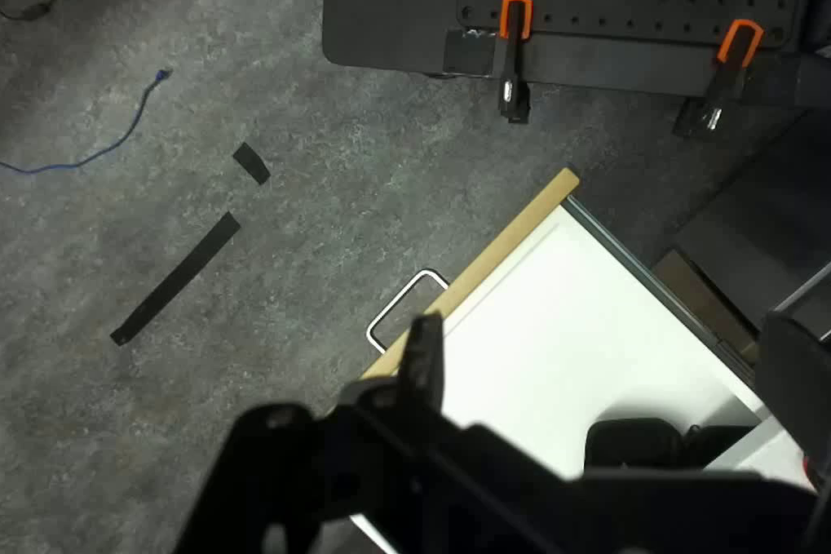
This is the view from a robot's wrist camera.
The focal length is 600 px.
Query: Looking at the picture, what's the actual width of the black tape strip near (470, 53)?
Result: 5.0 centimetres.
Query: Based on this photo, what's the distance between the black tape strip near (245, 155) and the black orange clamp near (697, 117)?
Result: 118.3 centimetres.
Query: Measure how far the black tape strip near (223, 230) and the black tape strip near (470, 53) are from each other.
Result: 111.2 centimetres.
